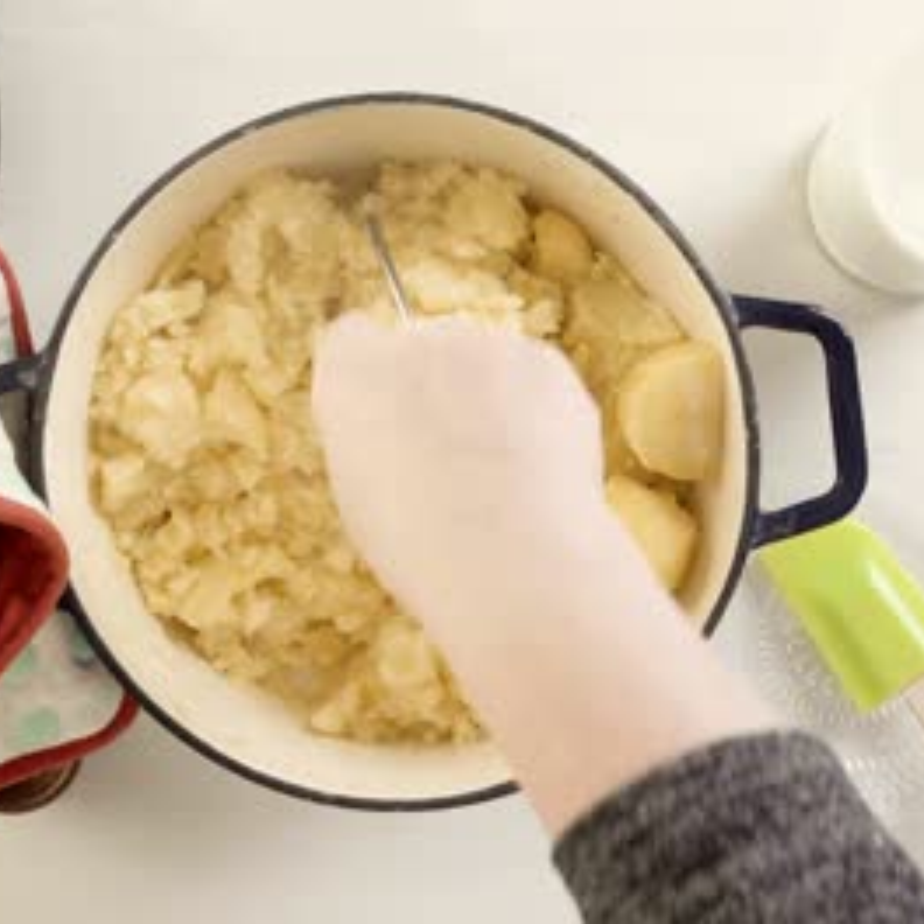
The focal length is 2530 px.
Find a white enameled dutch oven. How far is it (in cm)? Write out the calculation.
Location: (355, 152)
Endpoints: (75, 586), (698, 264)
Apparent size = √((698 - 75)² + (586 - 264)²) = 701 px
Actual size ≈ 24.7 cm
Distance = focal length · actual size / apparent size = 2530 · 24.7 / 701 = 89.1 cm
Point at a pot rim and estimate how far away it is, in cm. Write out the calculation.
Location: (323, 106)
Endpoints: (92, 645), (645, 197)
Apparent size = √((645 - 92)² + (645 - 197)²) = 712 px
Actual size ≈ 24.1 cm
Distance = focal length · actual size / apparent size = 2530 · 24.1 / 712 = 85.6 cm
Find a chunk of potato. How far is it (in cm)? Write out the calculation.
Location: (673, 411)
Endpoints: (673, 477), (677, 344)
Apparent size = √((677 - 673)² + (477 - 344)²) = 133 px
Actual size ≈ 4.7 cm
Distance = focal length · actual size / apparent size = 2530 · 4.7 / 133 = 89.4 cm
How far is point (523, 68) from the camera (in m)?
0.960
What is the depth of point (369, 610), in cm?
91.3
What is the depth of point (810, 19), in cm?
96.9
